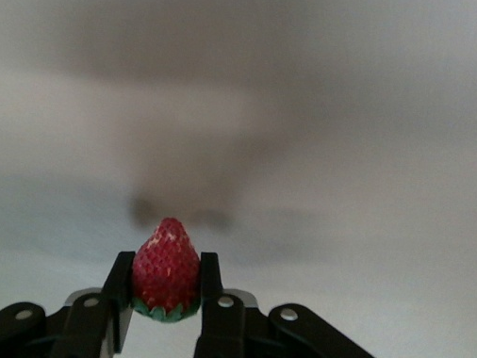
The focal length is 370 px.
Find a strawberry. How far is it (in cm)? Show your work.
Position in the image: (166, 261)
Endpoints: (165, 218), (165, 321)
Apparent span = 321 − 218 = 103 px
Physical span ≈ 3.7 cm
Distance from the camera = focal length × physical span / apparent span = 370 × 3.7 / 103 = 13.3 cm
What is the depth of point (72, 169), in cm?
14.8
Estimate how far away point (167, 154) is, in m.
0.14
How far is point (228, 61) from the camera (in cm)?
12.5
